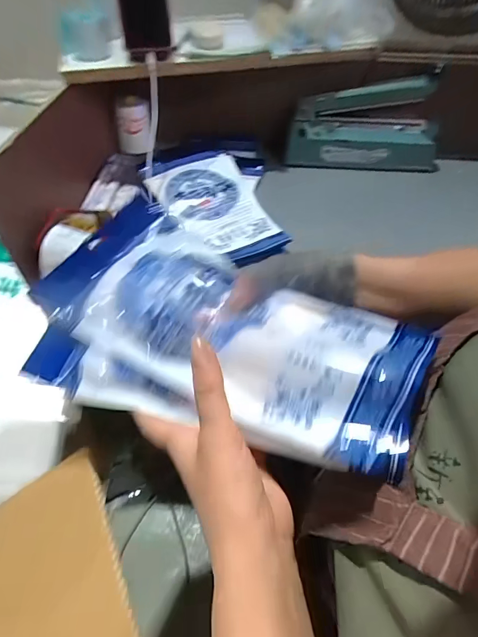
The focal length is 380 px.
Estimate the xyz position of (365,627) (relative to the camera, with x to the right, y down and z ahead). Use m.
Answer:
(0.065, 0.158, 0.196)

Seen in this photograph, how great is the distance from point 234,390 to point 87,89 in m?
0.636

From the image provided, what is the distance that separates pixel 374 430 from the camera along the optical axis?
23.2cm

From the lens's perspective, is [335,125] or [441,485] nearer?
[441,485]

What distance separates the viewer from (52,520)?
1.268 ft

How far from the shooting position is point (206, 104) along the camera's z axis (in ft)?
2.652

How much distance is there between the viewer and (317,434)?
0.800 feet

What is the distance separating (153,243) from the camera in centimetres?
34.7

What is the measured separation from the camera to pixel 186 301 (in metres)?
0.308

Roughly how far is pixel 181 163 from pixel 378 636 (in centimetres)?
68.6

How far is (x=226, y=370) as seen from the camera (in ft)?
0.859

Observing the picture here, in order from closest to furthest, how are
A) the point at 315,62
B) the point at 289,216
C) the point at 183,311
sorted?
1. the point at 183,311
2. the point at 315,62
3. the point at 289,216

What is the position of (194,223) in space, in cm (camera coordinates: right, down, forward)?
(-7.2, -15.2, 61.3)

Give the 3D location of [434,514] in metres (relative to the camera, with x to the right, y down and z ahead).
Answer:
(0.099, 0.099, 0.194)

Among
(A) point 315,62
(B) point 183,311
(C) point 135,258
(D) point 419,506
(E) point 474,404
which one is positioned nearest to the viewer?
(D) point 419,506

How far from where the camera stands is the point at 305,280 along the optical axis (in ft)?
1.048

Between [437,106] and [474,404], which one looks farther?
[437,106]

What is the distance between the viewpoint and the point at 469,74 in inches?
28.37

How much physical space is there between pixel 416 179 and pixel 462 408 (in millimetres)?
741

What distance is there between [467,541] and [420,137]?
0.810m

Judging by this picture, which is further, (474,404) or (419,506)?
(474,404)

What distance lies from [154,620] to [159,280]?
77.0 centimetres

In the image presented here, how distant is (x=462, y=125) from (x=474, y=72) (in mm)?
90
